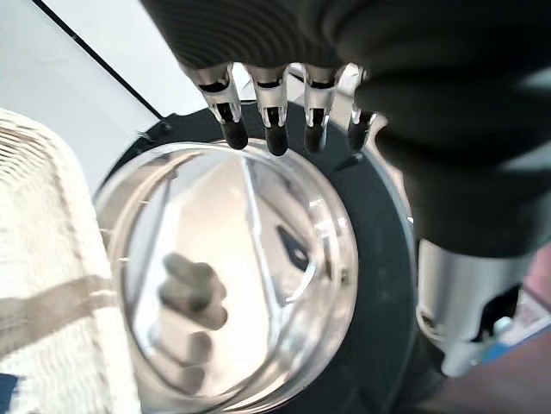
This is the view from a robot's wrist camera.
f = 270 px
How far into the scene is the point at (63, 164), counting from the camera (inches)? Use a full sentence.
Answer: The depth of the point at (63, 164) is 10.1 in.
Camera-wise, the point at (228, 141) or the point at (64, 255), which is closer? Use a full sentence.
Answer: Measured from the camera, the closer of the point at (228, 141) and the point at (64, 255) is the point at (228, 141).
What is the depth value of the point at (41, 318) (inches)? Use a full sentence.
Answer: The camera's distance to the point at (41, 318) comes out to 9.2 in.
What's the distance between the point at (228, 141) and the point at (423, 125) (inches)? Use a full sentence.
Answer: Between the point at (228, 141) and the point at (423, 125), the distance is 5.1 in.
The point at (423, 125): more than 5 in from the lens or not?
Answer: no
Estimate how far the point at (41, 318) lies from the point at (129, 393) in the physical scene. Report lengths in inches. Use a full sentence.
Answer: The point at (41, 318) lies at a distance from the point at (129, 393) of about 4.3 in.
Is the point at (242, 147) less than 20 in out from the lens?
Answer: yes
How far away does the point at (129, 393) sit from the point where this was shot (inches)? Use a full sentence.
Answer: The photo places the point at (129, 393) at a depth of 7.8 in.
